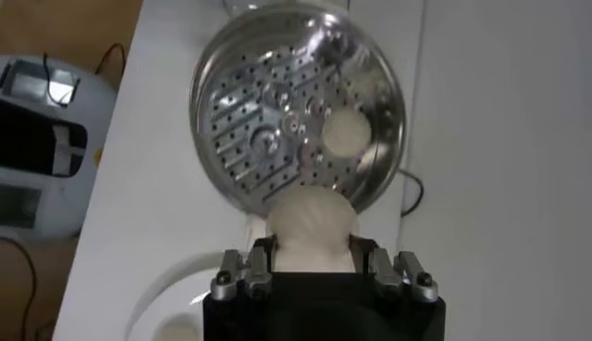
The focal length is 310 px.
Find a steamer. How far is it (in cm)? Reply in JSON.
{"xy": [296, 111], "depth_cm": 46.6}
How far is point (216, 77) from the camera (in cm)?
43.3
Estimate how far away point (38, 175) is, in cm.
91.9
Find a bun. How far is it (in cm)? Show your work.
Location: (344, 131)
Endpoints: (327, 149), (365, 116)
Span in the image = √((365 − 327)² + (149 − 116)²) = 50 px
True span ≈ 7.4 cm
Depth = focal length × true span / span in the image = 310 × 7.4 / 50 = 45.9 cm
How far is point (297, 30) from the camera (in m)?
0.46
